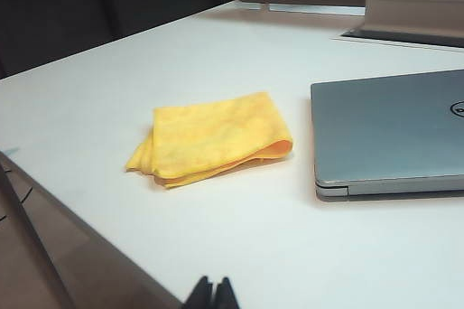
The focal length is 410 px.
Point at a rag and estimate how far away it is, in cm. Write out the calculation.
Pixel: (214, 138)
Opposite edges: (133, 154), (285, 123)
Apparent span = √((285 - 133)² + (154 - 123)²) = 155 px
Real span ≈ 17.8 cm
Depth = focal length · real span / apparent span = 410 · 17.8 / 155 = 47.1 cm
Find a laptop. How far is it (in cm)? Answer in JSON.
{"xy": [421, 131], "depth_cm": 39.7}
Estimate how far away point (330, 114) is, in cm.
45.6
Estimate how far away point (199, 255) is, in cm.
32.2
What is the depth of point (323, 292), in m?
0.275
